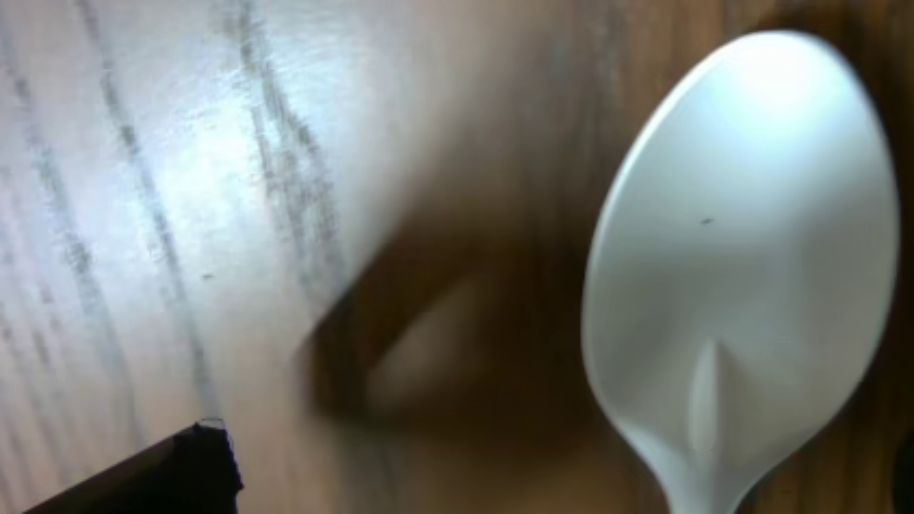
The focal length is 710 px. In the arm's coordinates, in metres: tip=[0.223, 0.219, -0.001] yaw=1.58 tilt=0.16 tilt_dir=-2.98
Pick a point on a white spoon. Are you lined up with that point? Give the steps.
White spoon: pixel (739, 280)
Spot straight below the gripper: (552, 419)
Offset right in the picture ≈ 0.024 m
Offset up in the picture ≈ 0.027 m
Picture right, in the arm's axes = (cos(yaw), sin(yaw)) = (cos(1.58), sin(1.58)) = (-0.009, 1.000)
Picture up, in the arm's axes = (-sin(yaw), cos(yaw)) = (-1.000, -0.009)
Move = offset right × picture right + offset up × picture up = 0.024 × (-0.009, 1.000) + 0.027 × (-1.000, -0.009) = (-0.027, 0.024) m
New position = tip + move = (0.223, 0.219) + (-0.027, 0.024) = (0.196, 0.243) m
Distance to move = √((-0.027)² + 0.024²) = 0.036 m
Lined up (within 0.02 m)? 0.036 ≥ 0.02, so no
